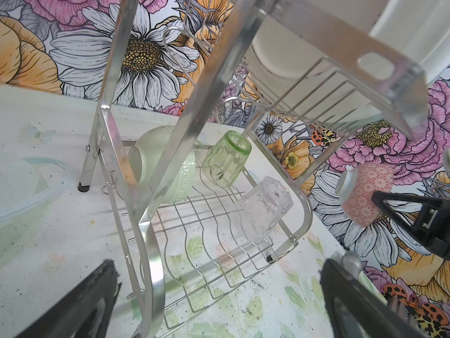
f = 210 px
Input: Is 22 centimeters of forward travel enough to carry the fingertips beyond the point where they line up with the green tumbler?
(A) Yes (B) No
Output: (B) No
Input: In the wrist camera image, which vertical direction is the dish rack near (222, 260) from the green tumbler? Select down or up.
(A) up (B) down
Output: (B) down
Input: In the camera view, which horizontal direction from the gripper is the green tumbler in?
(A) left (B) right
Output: (B) right
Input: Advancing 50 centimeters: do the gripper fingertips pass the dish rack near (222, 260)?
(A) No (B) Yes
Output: (B) Yes
